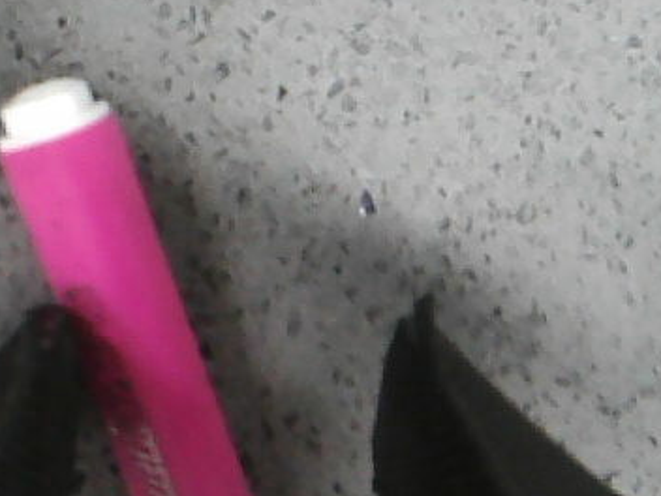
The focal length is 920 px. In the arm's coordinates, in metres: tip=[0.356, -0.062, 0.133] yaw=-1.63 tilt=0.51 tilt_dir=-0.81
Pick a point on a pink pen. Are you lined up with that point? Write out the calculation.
Pink pen: pixel (128, 307)
Where the gripper would land: (208, 367)
Offset right in the picture ≈ -0.012 m
Offset up in the picture ≈ 0.008 m
Picture right, in the arm's axes = (cos(yaw), sin(yaw)) = (cos(-1.63), sin(-1.63)) = (-0.059, -0.998)
Picture up, in the arm's axes = (-sin(yaw), cos(yaw)) = (0.998, -0.059)
Move = offset right * picture right + offset up * picture up = -0.012 * (-0.059, -0.998) + 0.008 * (0.998, -0.059) = (0.009, 0.012) m
New position = tip + move = (0.356, -0.062) + (0.009, 0.012) = (0.365, -0.050) m
Length of the move = sqrt(0.009^2 + 0.012^2) = 0.015 m
Lined up (within 0.02 m)? 0.015 < 0.02, so yes
